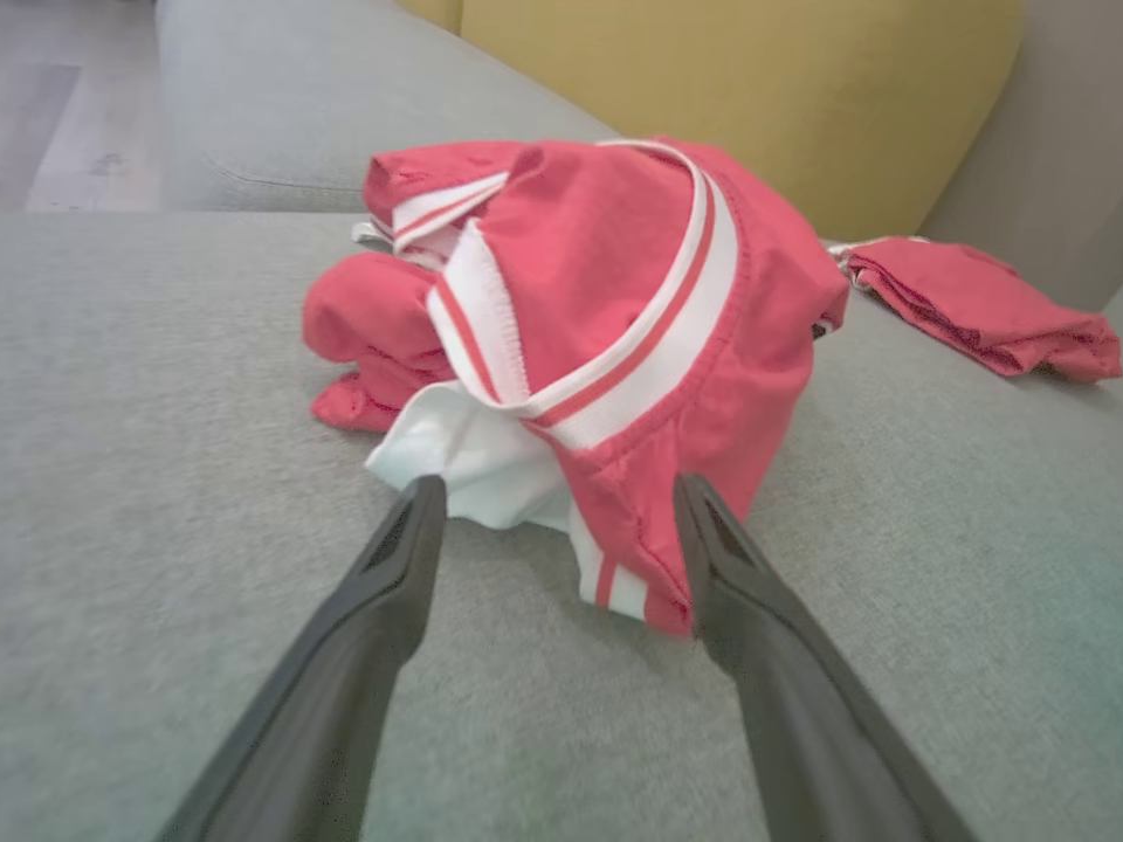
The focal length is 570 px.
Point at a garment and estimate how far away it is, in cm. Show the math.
Pixel: (958, 294)
Opposite edges: (863, 243), (1110, 377)
Apparent size = √((1110 − 863)² + (377 − 243)²) = 281 px
Real size ≈ 18.2 cm
Depth = focal length × real size / apparent size = 570 × 18.2 / 281 = 36.9 cm
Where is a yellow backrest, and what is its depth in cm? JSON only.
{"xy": [839, 89], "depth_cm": 59.0}
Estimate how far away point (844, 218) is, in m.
0.69
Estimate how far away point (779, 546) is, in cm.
18.2
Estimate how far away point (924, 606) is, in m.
0.18
